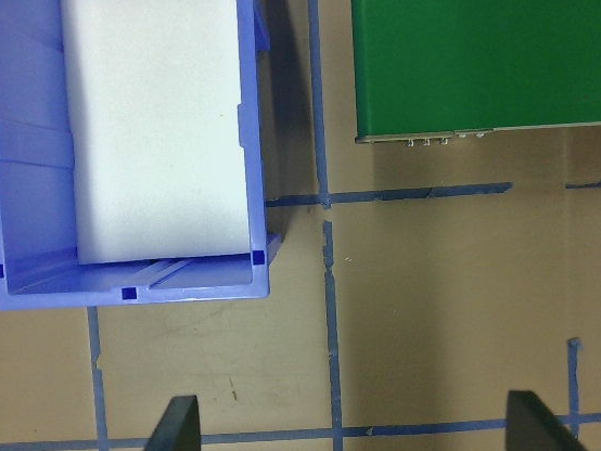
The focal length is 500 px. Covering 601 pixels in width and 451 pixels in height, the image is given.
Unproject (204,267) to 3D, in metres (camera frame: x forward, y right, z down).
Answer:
(0.437, -0.083, 0.036)

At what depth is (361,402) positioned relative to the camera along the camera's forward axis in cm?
50.4

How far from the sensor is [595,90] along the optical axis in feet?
1.326

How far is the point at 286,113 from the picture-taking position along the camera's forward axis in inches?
19.13

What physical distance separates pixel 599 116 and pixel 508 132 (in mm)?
86

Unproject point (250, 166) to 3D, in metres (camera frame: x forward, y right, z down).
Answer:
(0.354, -0.035, -0.042)

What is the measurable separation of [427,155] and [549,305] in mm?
190

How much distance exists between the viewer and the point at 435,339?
1.628 ft

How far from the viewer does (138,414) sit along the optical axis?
1.690ft

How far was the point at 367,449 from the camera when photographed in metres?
0.507

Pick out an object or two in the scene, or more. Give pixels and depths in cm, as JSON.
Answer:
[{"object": "bin", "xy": [258, 181], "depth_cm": 35.7}]

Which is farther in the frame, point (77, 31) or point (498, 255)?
point (498, 255)

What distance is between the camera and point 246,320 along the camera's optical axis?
50.3 cm

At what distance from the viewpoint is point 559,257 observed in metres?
0.485

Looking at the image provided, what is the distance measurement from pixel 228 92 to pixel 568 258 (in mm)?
362

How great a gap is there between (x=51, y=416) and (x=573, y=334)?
0.533 m

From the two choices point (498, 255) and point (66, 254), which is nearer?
point (66, 254)

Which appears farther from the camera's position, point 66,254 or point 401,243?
point 401,243
